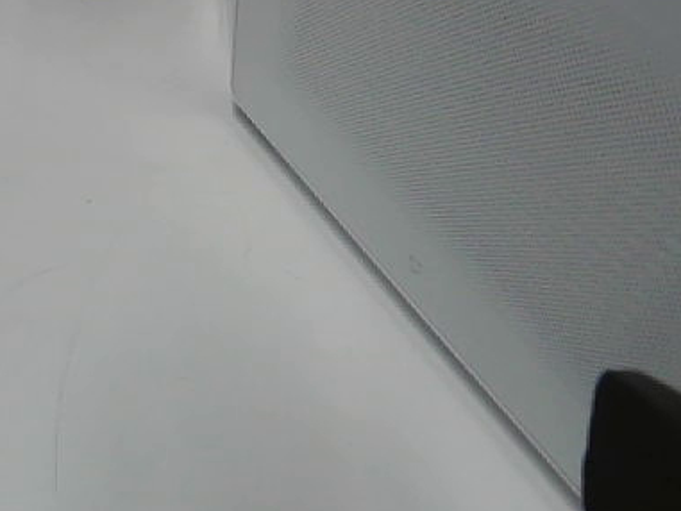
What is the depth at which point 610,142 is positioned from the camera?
31.1cm

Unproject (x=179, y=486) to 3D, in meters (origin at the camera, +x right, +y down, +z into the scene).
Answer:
(-0.069, 0.100, 0.376)

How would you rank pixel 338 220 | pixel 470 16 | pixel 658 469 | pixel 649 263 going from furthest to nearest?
pixel 338 220 → pixel 470 16 → pixel 649 263 → pixel 658 469

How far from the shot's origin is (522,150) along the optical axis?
0.346 m

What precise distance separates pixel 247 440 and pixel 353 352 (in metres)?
0.072

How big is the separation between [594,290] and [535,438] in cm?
10.0

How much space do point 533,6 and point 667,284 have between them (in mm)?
106

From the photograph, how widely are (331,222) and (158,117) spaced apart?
13.1 centimetres

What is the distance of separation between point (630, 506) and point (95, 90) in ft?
1.586

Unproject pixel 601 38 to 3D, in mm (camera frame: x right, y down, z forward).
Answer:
(84, -70, 298)

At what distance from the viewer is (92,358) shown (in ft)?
1.351

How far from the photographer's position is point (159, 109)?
0.535 metres

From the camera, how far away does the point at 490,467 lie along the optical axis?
40.5 cm

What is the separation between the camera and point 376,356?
436mm

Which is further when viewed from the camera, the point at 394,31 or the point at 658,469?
the point at 394,31

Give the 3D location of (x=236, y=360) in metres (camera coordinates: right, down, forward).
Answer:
(-0.050, 0.051, 0.423)

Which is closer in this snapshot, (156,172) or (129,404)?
(129,404)

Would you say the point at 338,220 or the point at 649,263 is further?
the point at 338,220

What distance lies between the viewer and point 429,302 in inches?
17.40

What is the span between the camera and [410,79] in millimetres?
385

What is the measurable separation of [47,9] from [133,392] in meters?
0.314

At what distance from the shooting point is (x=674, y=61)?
0.917 feet

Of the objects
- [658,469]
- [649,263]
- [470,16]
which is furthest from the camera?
[470,16]
